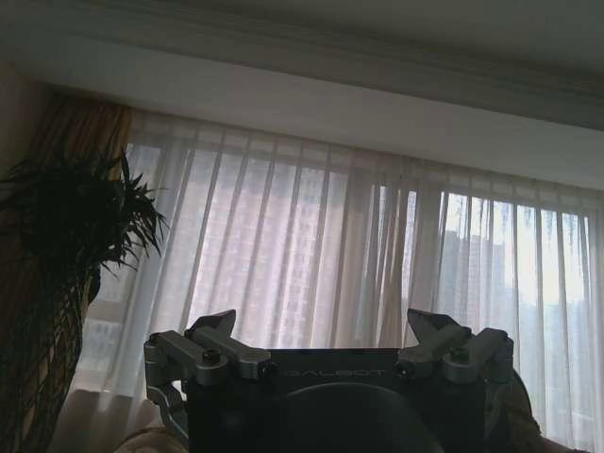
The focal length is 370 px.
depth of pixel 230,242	2.5 meters.
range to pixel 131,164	2.5 meters.
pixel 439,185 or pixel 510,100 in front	Pixel 510,100.
